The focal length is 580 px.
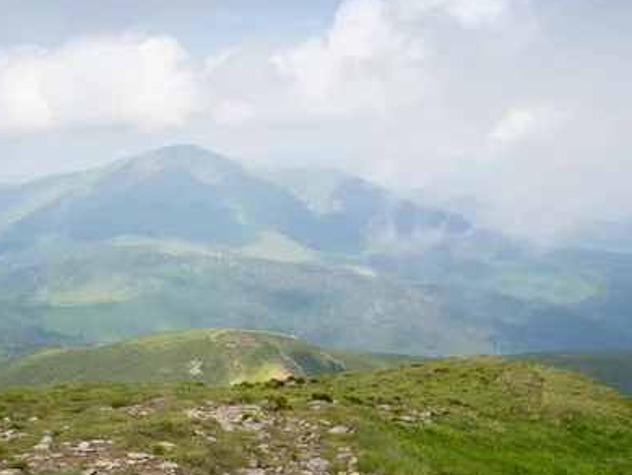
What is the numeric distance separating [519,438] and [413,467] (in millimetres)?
13984

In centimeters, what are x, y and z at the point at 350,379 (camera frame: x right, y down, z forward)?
(333, 1364, 5626)

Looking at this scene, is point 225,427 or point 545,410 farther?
point 545,410

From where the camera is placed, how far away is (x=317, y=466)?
933 inches

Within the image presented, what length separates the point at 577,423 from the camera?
3975 cm

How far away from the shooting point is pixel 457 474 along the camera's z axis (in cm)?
2409

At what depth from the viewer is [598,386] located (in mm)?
60768

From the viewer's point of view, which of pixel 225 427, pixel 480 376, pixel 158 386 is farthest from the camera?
pixel 480 376

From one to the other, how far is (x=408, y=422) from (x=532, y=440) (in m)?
7.73

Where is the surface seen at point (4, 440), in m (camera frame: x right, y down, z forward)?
(-12.55, 8.19, 24.51)

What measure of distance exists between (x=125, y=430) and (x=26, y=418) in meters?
7.98

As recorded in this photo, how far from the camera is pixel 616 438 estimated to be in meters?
37.9

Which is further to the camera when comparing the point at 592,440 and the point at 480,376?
the point at 480,376

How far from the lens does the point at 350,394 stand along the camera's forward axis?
133 ft

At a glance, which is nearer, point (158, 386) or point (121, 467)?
point (121, 467)

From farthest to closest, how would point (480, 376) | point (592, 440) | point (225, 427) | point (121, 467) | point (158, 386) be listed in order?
1. point (480, 376)
2. point (158, 386)
3. point (592, 440)
4. point (225, 427)
5. point (121, 467)

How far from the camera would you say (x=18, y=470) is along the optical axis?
66.0 ft

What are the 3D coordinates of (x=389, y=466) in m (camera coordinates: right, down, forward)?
(2.89, 8.94, 23.12)

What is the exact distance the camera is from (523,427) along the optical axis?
36877 millimetres

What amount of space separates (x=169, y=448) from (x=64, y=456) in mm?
3720

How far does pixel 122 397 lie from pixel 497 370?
4024cm

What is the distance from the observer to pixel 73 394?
3816 centimetres

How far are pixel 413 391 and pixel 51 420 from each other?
27146 millimetres
